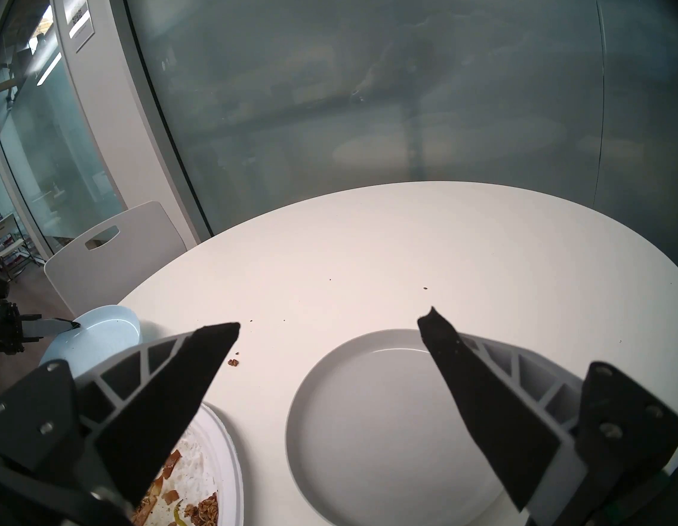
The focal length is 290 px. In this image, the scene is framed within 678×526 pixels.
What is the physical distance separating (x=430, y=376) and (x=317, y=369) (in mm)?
108

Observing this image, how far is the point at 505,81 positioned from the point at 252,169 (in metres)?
0.81

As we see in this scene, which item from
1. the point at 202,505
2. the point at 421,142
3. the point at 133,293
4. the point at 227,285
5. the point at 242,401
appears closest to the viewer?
the point at 202,505

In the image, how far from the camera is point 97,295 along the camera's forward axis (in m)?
0.81

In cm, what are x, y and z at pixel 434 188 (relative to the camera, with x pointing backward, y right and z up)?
(-64.1, 21.4, 16.5)

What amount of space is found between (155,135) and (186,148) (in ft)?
0.40

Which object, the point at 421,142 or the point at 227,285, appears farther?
the point at 421,142

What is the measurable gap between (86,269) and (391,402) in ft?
3.21

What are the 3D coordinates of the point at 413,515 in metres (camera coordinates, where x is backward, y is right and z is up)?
(-0.178, 0.052, -0.175)

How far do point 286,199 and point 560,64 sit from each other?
872 millimetres

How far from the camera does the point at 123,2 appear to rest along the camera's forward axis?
2.426 feet

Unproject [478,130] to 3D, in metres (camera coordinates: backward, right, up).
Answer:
(-0.685, 0.350, 0.329)

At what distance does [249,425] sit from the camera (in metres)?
0.26

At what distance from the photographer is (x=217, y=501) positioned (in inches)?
7.74

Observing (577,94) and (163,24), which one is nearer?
(577,94)

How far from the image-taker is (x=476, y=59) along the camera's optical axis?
59.6 centimetres

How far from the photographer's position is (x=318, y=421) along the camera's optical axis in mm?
255

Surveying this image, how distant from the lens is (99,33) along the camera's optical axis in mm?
781

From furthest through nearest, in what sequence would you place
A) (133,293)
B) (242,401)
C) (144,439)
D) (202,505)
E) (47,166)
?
(47,166) > (133,293) > (242,401) > (202,505) > (144,439)

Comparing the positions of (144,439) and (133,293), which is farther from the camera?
(133,293)

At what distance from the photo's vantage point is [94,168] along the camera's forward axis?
5.494 ft

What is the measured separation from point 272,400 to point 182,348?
0.756 feet

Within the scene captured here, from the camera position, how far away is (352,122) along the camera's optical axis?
2.610ft
